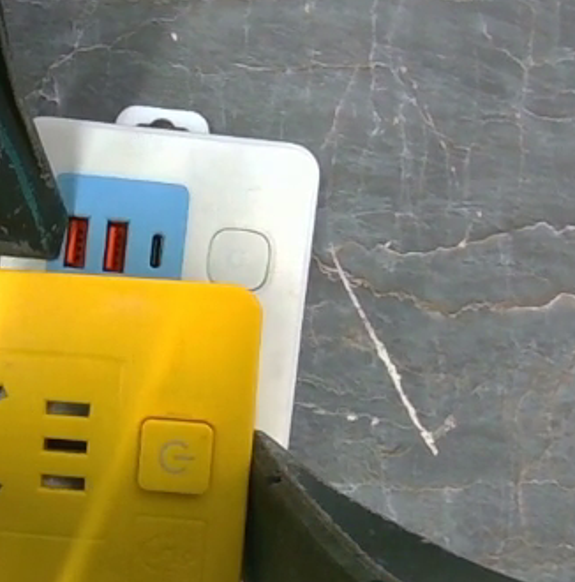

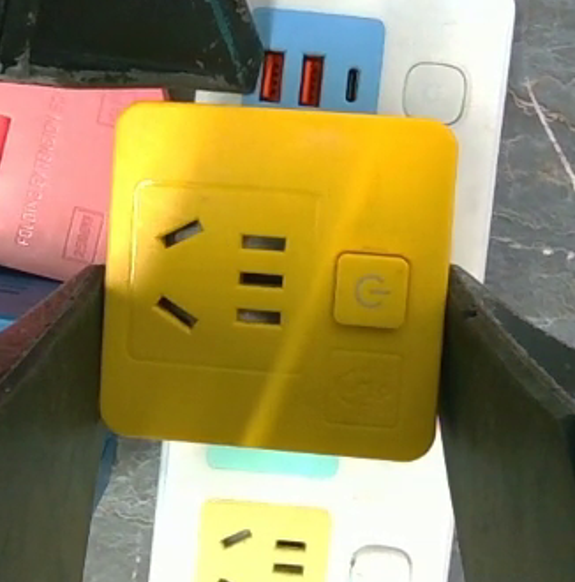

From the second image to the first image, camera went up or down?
up
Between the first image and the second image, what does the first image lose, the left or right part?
left
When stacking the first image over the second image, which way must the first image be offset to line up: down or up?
up
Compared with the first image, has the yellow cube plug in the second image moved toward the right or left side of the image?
right
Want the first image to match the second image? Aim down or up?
down
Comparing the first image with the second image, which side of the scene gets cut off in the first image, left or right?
left
